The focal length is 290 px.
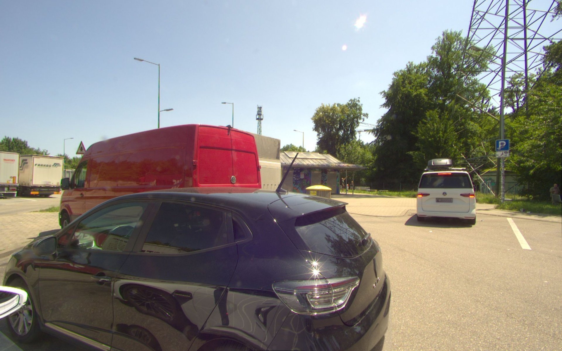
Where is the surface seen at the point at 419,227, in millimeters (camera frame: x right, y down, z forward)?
(4643, 1518, 9683)

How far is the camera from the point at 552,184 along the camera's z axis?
2428cm

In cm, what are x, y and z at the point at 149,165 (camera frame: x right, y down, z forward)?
(-258, -28, 562)

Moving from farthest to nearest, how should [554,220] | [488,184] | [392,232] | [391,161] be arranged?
[391,161], [488,184], [554,220], [392,232]

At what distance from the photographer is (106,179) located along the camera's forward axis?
662 cm

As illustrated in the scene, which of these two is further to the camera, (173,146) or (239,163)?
(239,163)

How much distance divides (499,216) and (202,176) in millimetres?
13370

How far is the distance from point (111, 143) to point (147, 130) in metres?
1.60

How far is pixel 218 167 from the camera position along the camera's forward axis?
17.2 feet

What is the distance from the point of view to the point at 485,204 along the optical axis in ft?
62.8

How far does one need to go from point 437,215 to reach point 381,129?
46128 millimetres

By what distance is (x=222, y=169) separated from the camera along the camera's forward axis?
532 cm

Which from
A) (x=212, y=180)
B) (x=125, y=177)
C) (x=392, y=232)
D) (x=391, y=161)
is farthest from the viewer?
(x=391, y=161)

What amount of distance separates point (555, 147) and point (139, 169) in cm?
1771

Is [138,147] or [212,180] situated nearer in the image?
[212,180]

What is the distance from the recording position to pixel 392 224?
34.3 feet

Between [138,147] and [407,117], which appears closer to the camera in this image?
[138,147]

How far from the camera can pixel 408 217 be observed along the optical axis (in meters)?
12.6

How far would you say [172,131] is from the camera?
533 centimetres

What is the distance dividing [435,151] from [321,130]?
33.4m

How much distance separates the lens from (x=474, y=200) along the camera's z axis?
9607 mm

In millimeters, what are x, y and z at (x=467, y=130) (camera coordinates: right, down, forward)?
(31306, -8153, 48296)

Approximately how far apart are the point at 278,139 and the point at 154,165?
481cm
